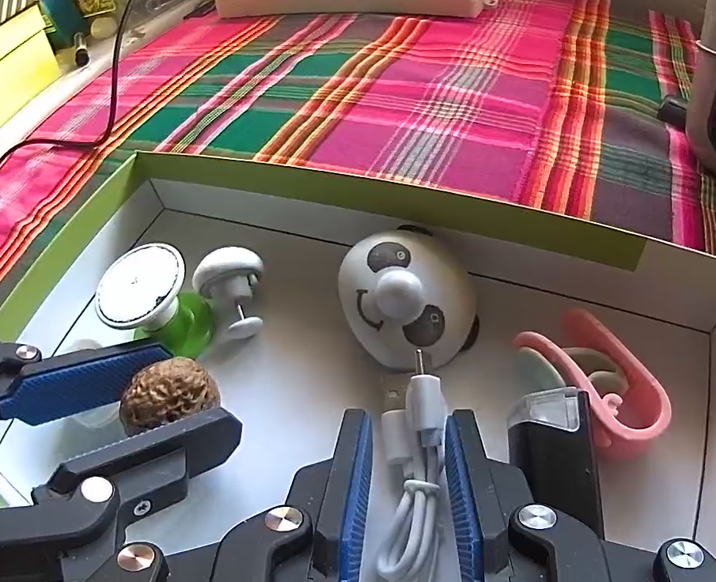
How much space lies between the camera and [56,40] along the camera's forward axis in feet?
1.59

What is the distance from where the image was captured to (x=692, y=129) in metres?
0.18

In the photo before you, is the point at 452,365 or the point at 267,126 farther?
the point at 267,126

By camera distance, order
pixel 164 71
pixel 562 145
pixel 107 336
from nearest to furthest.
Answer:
pixel 107 336
pixel 562 145
pixel 164 71

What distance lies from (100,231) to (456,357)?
0.15 meters

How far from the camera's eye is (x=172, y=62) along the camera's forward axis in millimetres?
353

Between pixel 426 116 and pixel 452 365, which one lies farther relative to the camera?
pixel 426 116

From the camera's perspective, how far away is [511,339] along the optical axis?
5.81 inches

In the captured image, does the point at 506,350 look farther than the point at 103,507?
Yes

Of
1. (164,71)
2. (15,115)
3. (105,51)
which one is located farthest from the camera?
(105,51)

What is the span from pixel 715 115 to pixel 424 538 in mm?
201

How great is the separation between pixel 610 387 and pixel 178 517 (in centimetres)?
13.1

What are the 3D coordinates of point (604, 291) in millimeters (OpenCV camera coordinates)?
(78, 0, 141)

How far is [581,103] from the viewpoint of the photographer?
226 mm

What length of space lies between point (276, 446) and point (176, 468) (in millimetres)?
38

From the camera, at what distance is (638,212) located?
176 millimetres

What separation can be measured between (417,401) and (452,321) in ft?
0.09

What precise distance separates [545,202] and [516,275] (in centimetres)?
4.9

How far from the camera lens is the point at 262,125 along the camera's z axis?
25.3 centimetres

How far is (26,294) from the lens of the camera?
15.7cm

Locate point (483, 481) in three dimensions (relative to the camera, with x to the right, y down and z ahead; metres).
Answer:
(0.023, 0.037, 0.086)

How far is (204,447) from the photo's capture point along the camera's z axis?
0.12 meters

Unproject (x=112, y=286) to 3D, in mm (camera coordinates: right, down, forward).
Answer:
(-82, -2, 147)
